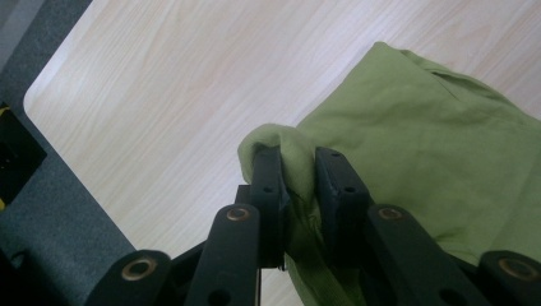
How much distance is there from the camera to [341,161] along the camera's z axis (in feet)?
0.316

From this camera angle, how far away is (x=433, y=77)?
23.1 cm

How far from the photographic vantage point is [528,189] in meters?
0.222

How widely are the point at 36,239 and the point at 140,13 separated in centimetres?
130.9

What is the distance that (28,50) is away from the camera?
3.896 feet

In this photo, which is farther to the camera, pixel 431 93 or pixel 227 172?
pixel 227 172

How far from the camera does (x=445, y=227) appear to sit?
0.224 m

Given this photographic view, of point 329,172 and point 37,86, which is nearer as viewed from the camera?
point 329,172

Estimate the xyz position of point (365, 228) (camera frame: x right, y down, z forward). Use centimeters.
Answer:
(2.5, 2.0, 7.3)

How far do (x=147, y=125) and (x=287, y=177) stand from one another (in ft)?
0.883

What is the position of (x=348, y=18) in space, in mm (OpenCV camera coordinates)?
(78, -131, 269)

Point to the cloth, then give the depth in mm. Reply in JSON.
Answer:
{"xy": [434, 147], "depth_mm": 230}

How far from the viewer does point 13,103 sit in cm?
120.8

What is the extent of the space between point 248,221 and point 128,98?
0.317 metres

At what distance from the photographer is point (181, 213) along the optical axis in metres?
0.310

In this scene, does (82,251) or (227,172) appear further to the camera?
(82,251)

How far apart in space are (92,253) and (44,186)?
14.28 inches

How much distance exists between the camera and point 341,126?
237 millimetres
